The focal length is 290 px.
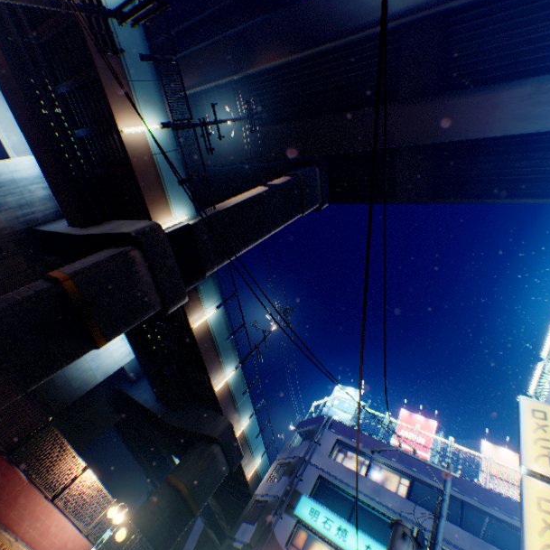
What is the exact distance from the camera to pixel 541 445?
815cm

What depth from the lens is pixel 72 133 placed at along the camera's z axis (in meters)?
12.9

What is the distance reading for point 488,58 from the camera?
1655 centimetres

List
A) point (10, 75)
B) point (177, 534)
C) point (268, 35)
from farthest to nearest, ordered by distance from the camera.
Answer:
point (268, 35)
point (177, 534)
point (10, 75)

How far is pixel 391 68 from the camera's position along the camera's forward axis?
19.3m

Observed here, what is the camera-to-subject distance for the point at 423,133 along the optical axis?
18.6 metres

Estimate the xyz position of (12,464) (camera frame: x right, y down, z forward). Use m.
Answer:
(-7.66, 5.52, 8.22)

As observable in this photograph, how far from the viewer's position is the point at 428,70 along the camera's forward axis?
1802 centimetres

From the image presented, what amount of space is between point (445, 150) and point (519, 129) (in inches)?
162

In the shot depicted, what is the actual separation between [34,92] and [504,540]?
106ft

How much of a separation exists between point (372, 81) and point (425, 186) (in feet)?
26.7

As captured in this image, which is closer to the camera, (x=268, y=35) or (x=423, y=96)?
(x=423, y=96)

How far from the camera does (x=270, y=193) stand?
19.2m

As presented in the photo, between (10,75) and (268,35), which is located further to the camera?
(268,35)

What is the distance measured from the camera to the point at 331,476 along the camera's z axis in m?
19.8

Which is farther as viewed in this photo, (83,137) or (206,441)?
(206,441)

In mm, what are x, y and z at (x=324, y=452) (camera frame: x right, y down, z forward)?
(3642, 13182, 21277)

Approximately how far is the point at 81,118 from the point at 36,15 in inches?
144

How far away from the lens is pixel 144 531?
48.4 ft

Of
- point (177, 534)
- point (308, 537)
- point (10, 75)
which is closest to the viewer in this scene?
point (10, 75)

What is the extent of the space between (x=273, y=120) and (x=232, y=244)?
14.6 meters

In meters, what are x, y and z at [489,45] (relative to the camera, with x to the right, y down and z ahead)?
(11.92, -12.73, 16.40)

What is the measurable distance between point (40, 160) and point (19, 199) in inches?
163
